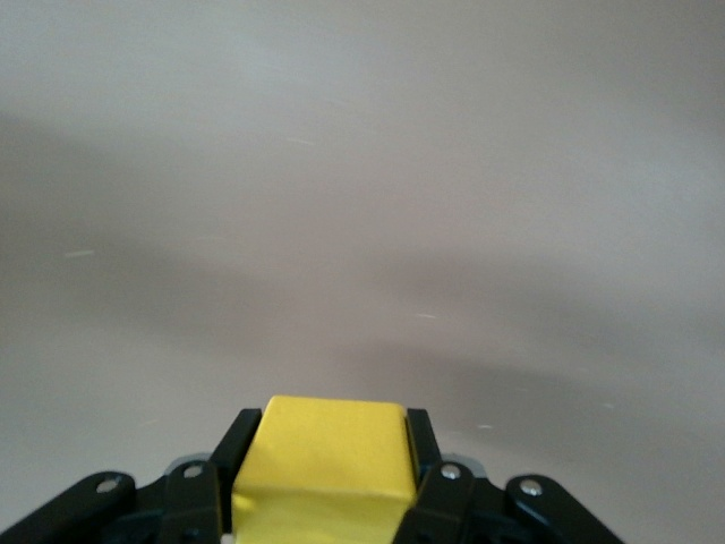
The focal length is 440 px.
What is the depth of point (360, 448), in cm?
12.7
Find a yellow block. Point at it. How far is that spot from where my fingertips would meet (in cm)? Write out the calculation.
Where the fingertips would meet: pixel (336, 433), depth: about 16.4 cm
Yellow block: pixel (325, 475), depth: about 11.5 cm
Forward = object depth - fingertip depth = 11.5 - 16.4 = -4.9 cm
Right of the fingertips: about 0.0 cm
Down from the fingertips: about -0.7 cm
Total distance = sqrt(forward^2 + right^2 + down^2) = sqrt((-4.9)^2 + 0.0^2 + (-0.7)^2) = 4.9 cm
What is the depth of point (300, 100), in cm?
29.1
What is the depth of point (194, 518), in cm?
9.1
